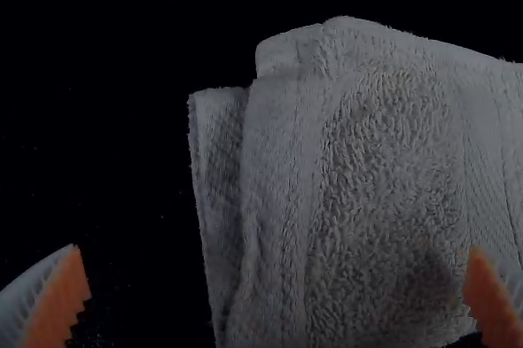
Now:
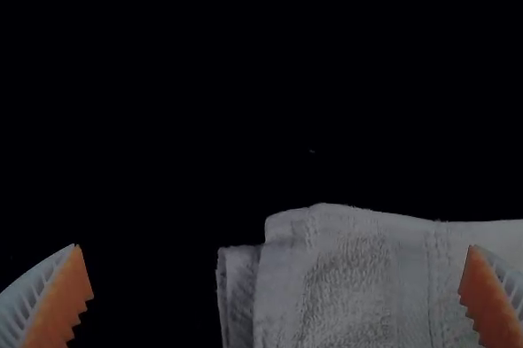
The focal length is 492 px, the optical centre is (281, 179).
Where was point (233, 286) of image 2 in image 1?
[210, 149]
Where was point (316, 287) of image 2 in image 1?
[343, 145]
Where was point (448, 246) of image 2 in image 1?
[520, 95]
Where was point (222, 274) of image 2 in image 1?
[195, 135]
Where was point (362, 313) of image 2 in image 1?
[416, 189]
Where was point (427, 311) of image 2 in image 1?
[504, 187]
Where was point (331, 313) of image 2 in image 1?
[368, 189]
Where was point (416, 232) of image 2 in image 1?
[477, 70]
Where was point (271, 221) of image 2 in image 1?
[265, 47]
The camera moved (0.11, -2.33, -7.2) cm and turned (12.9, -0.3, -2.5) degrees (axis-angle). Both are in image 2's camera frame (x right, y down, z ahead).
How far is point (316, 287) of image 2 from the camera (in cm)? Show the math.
In image 1: (343, 145)
Lens distortion: small
Corrected for the turn = (343, 145) rotated by (-12.9, 0.3, 2.5) degrees = (345, 259)
Disparity in x = 345 − 316 = 29 px
Pixels from centre = 345 − 281 = 64 px
Depth = (focal length × move right − pixels from centre × move ahead) / disparity = (492 × 0.11 − 64 × (-7.2)) / 29 = (54.12 − (-460.8)) / 29 = 514.92 / 29 = 17.8 cm
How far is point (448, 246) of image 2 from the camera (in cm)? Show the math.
In image 1: (520, 95)
Lens distortion: too large to triangulate
Depth by eye ≈ 21.2 cm
